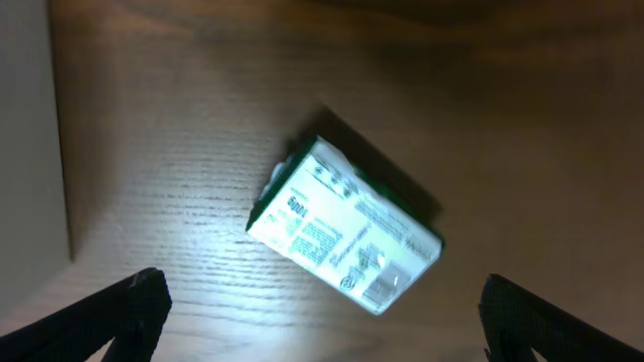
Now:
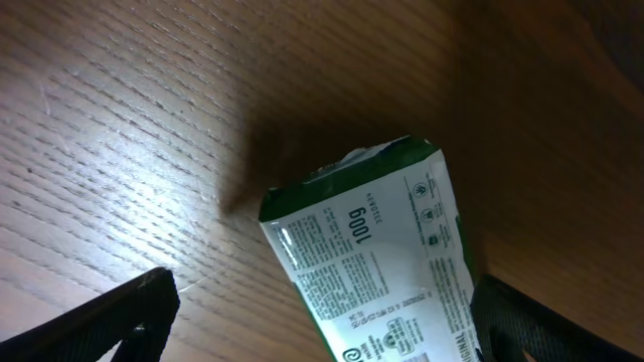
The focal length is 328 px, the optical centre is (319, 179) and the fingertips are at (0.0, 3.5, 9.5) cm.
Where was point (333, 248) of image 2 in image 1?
[292, 227]
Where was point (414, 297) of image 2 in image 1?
[360, 232]
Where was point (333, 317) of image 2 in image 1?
[318, 266]
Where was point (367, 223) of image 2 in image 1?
[301, 203]
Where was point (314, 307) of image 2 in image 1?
[304, 265]
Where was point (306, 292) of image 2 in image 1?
[294, 259]
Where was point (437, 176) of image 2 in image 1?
[324, 157]
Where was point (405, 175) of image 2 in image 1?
[303, 167]
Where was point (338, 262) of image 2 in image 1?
[300, 233]
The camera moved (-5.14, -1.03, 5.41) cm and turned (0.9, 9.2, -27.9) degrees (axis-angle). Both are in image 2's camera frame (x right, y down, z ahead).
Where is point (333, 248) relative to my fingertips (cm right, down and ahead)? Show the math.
Match in image 1: (292, 227)
Lens distortion: small
Without the rotation = (292, 227) rotated by (-0.9, -9.2, 27.9) degrees = (218, 202)
Parallax in x = 218 - 333 = -115 px
Pixels from centre = 218 - 319 = -101 px
Depth = (focal length * move right - pixels from centre * move ahead) / parallax = (328 * (-5.14) - (-101) * 5.41) / (-115) = (-1685.92 - (-546.41)) / (-115) = -1139.51 / (-115) = 9.9 cm
Right of the camera = (x - centre x) * depth / focal length = (333 - 319) * 9.9 / 328 = 0.4 cm
Down from the camera = (y - centre y) * depth / focal length = (248 - 179) * 9.9 / 328 = 2.1 cm
From the fingertips = (right, down, depth) - fingertips = (0.4, 2.1, 9.9) - (0.0, 3.5, 9.5) = (0.4, -1.4, 0.4) cm
Between the fingers? maybe
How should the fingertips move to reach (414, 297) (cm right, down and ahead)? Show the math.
Match in image 1: (360, 232)
Lens distortion: small
Without the rotation = (360, 232) rotated by (-0.9, -9.2, 27.9) degrees = (278, 238)
Parallax in x = 278 - 414 = -136 px
Pixels from centre = 278 - 319 = -41 px
Depth = (focal length * move right - pixels from centre * move ahead) / parallax = (328 * (-5.14) - (-41) * 5.41) / (-136) = (-1685.92 - (-221.81)) / (-136) = -1464.11 / (-136) = 10.8 cm
Right of the camera = (x - centre x) * depth / focal length = (414 - 319) * 10.8 / 328 = 3.1 cm
Down from the camera = (y - centre y) * depth / focal length = (297 - 179) * 10.8 / 328 = 3.9 cm
From the fingertips = (right, down, depth) - fingertips = (3.1, 3.9, 10.8) - (0.0, 3.5, 9.5) = (3.1, 0.4, 1.3) cm
Between the fingers? maybe
